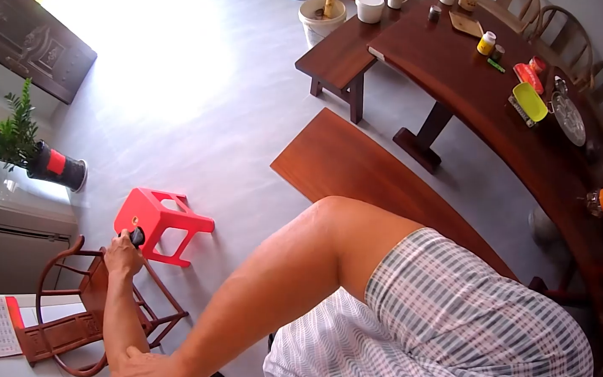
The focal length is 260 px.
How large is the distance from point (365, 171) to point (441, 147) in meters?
0.691

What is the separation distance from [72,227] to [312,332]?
278.0 cm

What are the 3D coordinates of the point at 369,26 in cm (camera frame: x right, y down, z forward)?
(40.5, -95.6, 127.4)

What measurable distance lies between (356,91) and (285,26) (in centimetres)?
99.2

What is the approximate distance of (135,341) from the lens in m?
0.320

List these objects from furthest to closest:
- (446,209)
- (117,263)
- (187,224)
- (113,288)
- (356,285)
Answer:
(187,224) > (446,209) > (117,263) > (113,288) > (356,285)

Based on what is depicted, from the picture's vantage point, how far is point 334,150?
1.027 metres

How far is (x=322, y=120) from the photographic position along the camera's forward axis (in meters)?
1.102

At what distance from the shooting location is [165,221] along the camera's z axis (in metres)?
1.152

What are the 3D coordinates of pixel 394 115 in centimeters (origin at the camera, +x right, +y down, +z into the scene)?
(67.7, -53.9, 175.5)

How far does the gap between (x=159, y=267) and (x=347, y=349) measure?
1585 millimetres

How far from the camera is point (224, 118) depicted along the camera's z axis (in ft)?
5.621

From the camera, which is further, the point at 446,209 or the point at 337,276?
the point at 446,209

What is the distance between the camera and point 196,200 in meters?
1.610

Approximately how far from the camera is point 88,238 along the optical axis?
179.6 centimetres

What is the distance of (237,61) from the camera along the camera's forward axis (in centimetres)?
178.3

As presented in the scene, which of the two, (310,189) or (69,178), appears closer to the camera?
(310,189)

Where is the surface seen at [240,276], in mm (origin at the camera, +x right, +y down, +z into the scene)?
(-56, 81, 227)

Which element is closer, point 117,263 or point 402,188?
point 117,263

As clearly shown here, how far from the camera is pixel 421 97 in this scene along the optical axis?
1700 mm

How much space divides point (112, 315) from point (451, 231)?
1.174m

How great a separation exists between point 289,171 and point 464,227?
0.796 metres

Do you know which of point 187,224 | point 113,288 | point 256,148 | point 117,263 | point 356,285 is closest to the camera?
point 356,285
